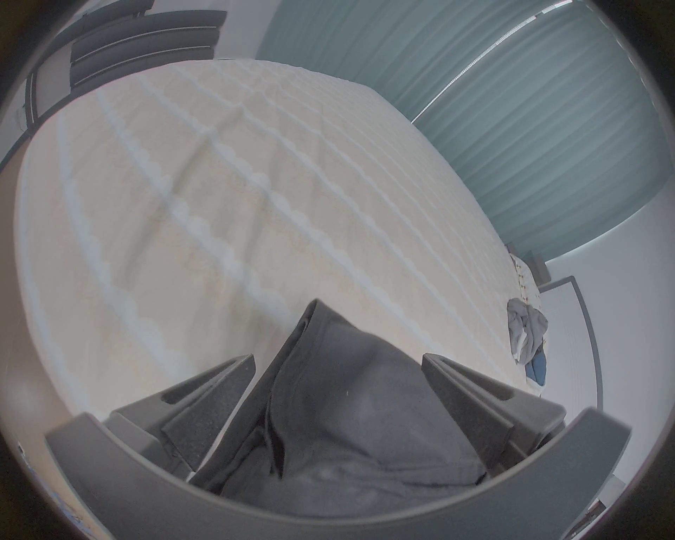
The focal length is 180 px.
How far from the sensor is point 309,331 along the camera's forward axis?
13.3cm

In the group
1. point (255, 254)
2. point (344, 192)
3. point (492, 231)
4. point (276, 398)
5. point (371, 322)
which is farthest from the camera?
point (492, 231)

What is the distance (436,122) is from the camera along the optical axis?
97.5cm

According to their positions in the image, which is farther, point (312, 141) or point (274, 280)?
point (312, 141)

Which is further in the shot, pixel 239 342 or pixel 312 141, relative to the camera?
pixel 312 141

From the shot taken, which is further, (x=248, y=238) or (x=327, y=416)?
(x=248, y=238)

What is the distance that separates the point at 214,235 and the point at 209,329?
0.071 m

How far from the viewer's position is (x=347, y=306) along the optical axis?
167 mm

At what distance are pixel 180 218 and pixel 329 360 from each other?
0.161 m

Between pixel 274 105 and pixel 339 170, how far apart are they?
167 millimetres

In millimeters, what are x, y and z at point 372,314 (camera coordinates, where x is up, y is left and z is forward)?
(-44, -36, 178)

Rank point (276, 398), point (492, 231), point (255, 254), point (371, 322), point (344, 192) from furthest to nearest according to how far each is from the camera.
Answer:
point (492, 231) > point (344, 192) > point (371, 322) > point (255, 254) > point (276, 398)

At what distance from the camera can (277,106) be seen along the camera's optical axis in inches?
9.01

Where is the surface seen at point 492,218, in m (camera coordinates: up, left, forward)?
(0.444, -1.327, 1.221)

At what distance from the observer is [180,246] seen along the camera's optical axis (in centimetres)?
10.8

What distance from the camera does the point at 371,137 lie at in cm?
35.7

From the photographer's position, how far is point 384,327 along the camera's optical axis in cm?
18.0

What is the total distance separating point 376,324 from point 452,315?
171mm

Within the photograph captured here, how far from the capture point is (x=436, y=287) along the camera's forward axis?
0.258 metres

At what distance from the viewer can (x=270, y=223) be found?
155 millimetres

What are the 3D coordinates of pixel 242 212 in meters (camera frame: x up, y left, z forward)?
(0.050, 0.082, 0.144)

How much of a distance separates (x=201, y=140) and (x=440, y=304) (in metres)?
0.372

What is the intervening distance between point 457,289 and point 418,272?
127mm
